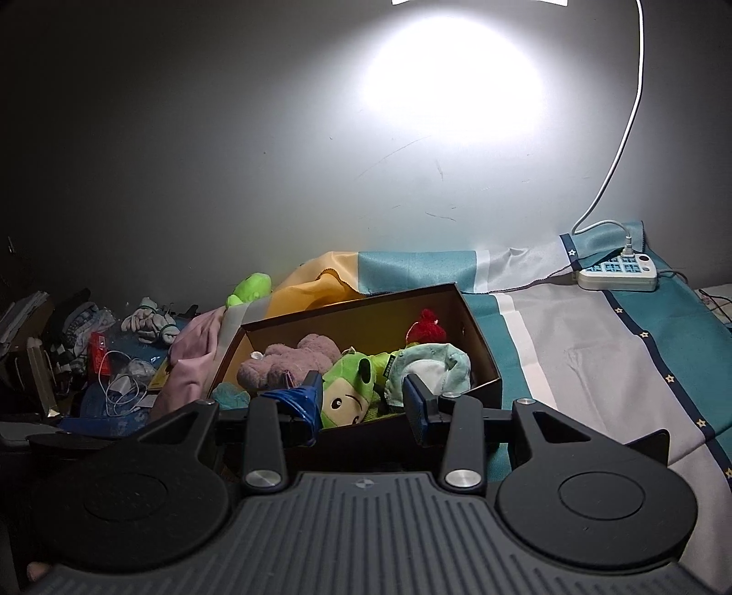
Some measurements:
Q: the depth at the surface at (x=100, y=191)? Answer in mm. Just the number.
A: 715
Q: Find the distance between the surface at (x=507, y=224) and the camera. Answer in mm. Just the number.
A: 642
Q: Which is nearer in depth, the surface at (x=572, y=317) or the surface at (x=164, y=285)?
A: surface at (x=572, y=317)
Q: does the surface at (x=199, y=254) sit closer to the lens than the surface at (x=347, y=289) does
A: no
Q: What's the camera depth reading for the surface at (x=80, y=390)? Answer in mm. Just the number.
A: 660
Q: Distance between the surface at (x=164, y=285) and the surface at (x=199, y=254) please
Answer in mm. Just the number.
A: 180
